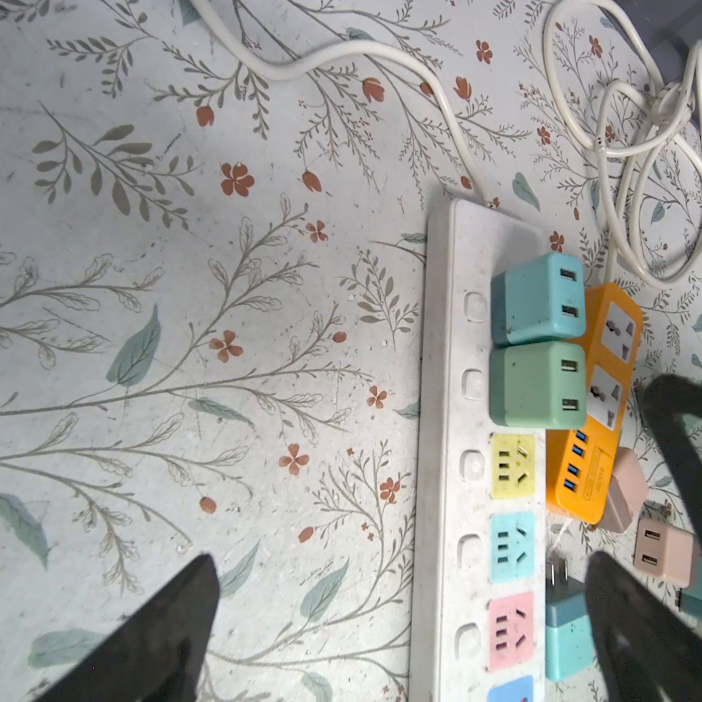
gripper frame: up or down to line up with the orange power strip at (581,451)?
down
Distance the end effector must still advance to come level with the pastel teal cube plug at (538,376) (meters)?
0.106 meters
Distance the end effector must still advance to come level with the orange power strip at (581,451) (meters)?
0.145 meters
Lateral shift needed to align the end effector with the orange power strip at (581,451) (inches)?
right by 4.8 inches
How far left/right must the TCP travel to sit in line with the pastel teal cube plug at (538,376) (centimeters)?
right by 6.9 centimeters
